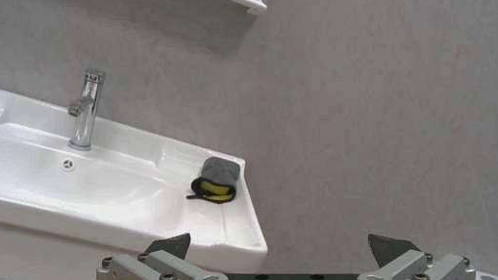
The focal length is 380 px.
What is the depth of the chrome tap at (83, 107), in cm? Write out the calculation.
True span ≈ 19.2 cm
Opposite edges: (75, 148), (91, 68)
Span in the image = √((91 − 75)² + (148 − 68)²) = 82 px
Distance from the camera = focal length × true span ÷ span in the image = 380 × 19.2 ÷ 82 = 89.0 cm
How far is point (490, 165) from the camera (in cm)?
109.7
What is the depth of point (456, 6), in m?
0.967
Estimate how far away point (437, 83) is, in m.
1.017
